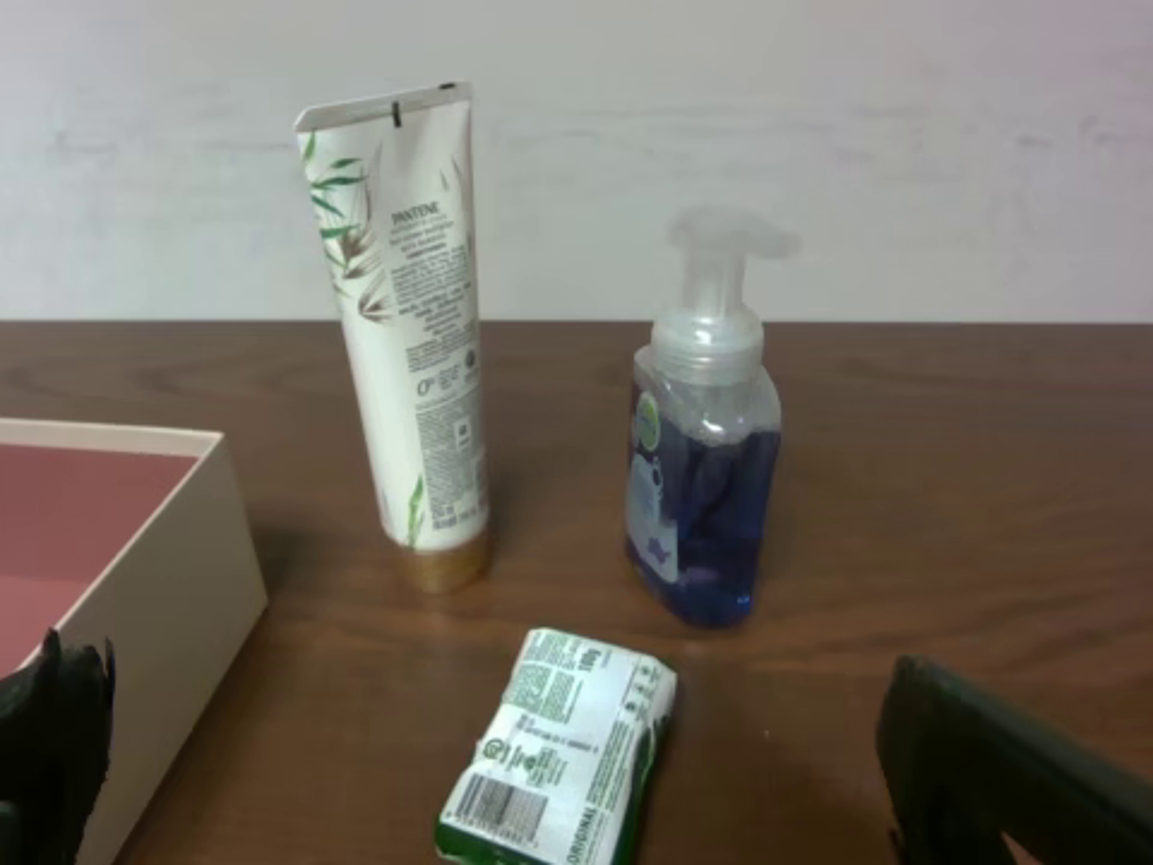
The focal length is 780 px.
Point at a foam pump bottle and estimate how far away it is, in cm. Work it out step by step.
Pixel: (705, 436)
Edges: (634, 413), (780, 420)
Size in pixels = sqrt((780 - 634)^2 + (420 - 413)^2) = 146 px
Real size ≈ 5.7 cm
Distance = focal length * real size / size in pixels = 780 * 5.7 / 146 = 30.5 cm
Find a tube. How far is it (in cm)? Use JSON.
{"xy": [385, 145], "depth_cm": 26.9}
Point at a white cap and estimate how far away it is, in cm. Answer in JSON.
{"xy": [705, 337], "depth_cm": 28.7}
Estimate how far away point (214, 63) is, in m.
0.543
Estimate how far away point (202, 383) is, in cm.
55.4
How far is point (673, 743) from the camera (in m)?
0.282
